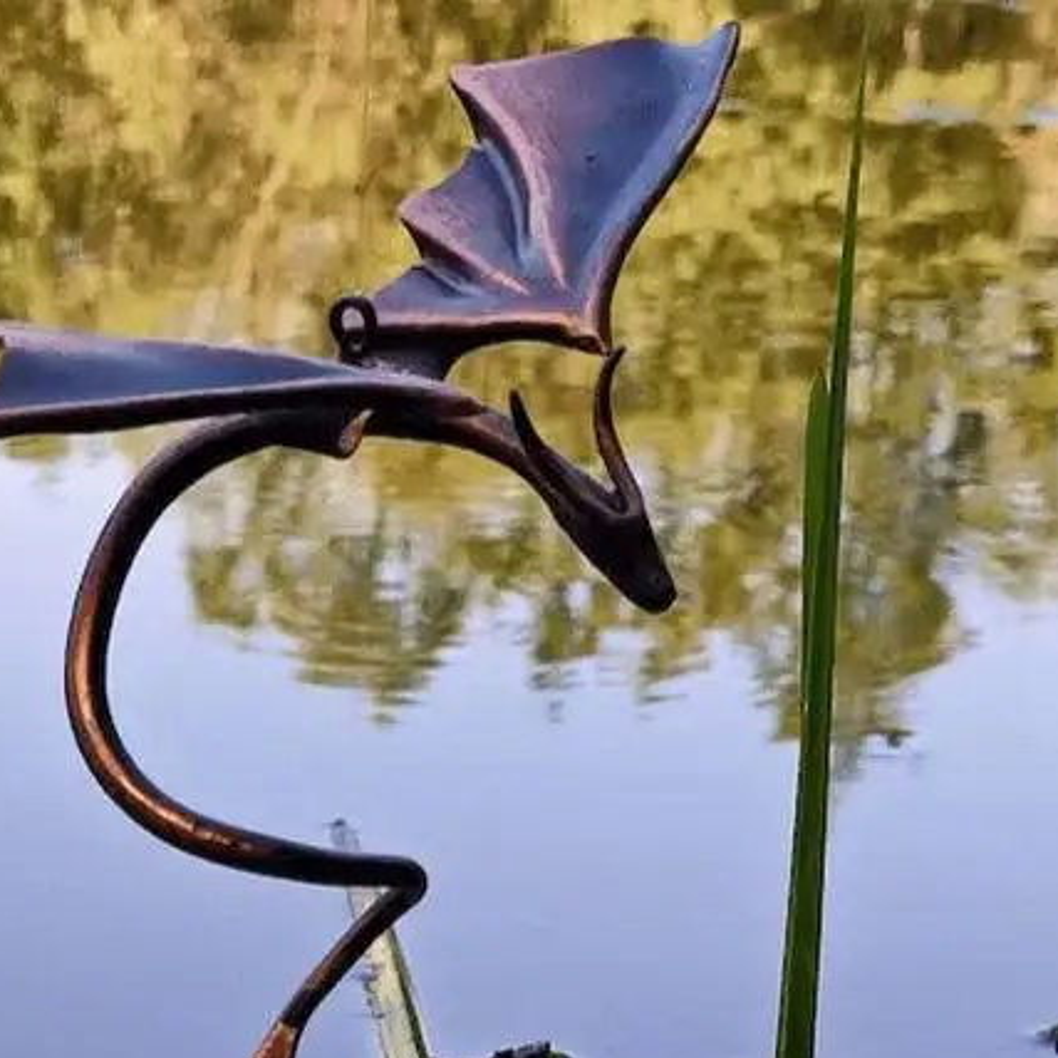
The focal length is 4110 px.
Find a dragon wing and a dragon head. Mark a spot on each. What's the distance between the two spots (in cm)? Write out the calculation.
Dragon wing: pixel (147, 387), depth ~ 65.7 cm
Dragon head: pixel (600, 504), depth ~ 70.1 cm
Difference in the image plane ~ 7.6 cm
Depth difference = 70.1 - 65.7 = 4.4 cm
Straight-line distance = sqrt(difference in the image plane**2 + depth difference**2) = sqrt(7.6**2 + 4.4**2) = 8.8 cm
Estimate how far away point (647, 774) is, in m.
1.318
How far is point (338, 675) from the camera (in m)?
1.424
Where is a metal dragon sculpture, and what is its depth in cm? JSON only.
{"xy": [375, 382], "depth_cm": 66.7}
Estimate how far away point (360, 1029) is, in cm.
112.0
